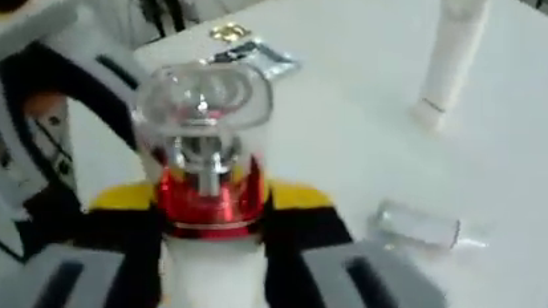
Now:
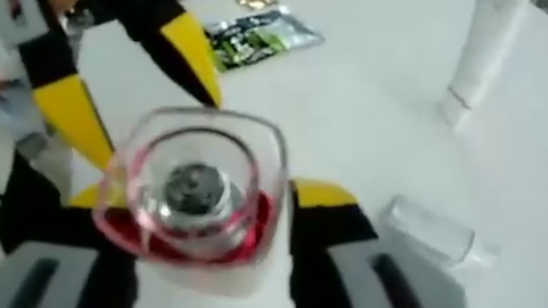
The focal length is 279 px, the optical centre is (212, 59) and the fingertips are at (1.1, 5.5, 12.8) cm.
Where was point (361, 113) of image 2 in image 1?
[343, 131]
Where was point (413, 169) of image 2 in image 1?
[395, 174]
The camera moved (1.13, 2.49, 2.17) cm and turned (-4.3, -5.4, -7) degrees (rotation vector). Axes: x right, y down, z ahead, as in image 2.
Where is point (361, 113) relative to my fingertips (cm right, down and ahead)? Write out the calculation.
In image 1: (343, 131)
Lens distortion: too large to triangulate
Depth ≈ 25.4 cm
Right of the camera ≈ 15.3 cm
Down from the camera ≈ 5.6 cm
Offset = (right, down, depth) − fingertips = (15.3, 5.6, 25.4) − (1.1, 5.5, 12.8) = (14.2, 0.1, 12.6) cm
Between the fingers? no
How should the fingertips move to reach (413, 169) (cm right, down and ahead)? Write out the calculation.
In image 1: (395, 174)
Lens distortion: too large to triangulate
Depth ≈ 18.8 cm
Right of the camera ≈ 18.1 cm
Down from the camera ≈ 9.9 cm
Offset = (right, down, depth) − fingertips = (18.1, 9.9, 18.8) − (1.1, 5.5, 12.8) = (17.0, 4.4, 6.0) cm
Between the fingers? no
